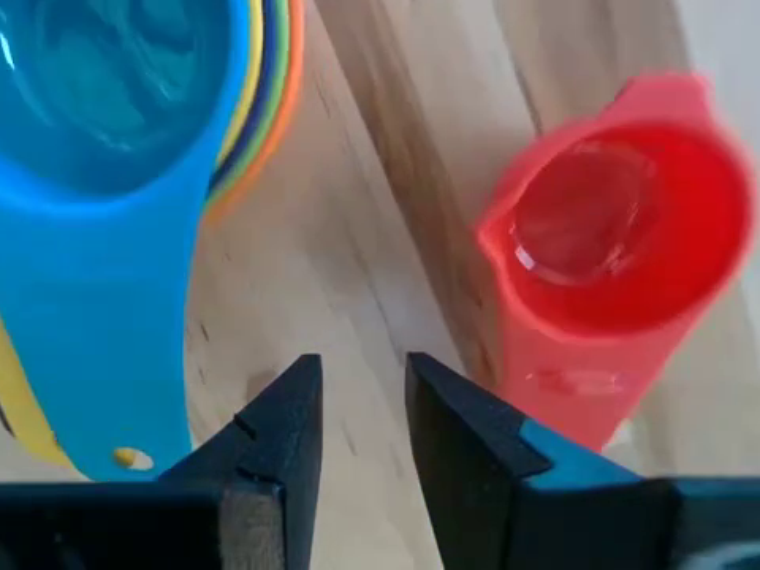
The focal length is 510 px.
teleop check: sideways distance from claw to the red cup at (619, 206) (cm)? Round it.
7cm to the right.

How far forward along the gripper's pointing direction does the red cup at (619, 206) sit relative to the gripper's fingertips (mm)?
45mm.

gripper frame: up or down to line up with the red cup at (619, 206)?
Up.

